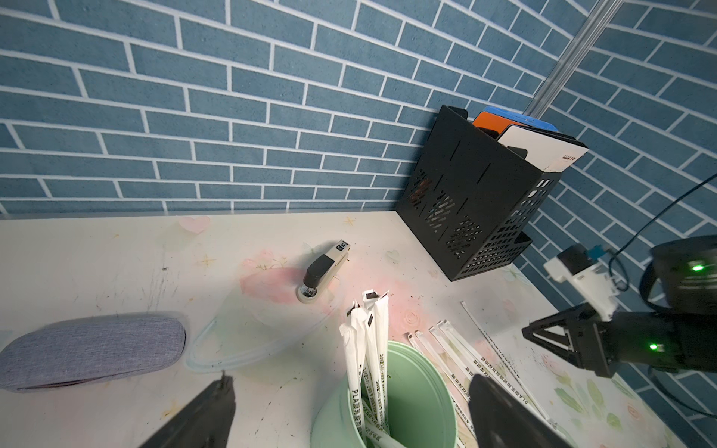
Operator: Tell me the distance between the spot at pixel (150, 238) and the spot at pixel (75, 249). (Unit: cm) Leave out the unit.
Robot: 9
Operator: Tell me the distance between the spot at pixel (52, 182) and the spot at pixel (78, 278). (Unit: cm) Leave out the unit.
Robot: 17
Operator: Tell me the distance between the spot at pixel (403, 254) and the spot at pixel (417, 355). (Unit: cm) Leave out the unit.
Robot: 36
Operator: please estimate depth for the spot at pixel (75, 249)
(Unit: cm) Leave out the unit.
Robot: 38
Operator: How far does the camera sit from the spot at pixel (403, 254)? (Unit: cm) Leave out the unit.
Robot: 60
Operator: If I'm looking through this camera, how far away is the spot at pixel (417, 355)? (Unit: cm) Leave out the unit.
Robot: 25
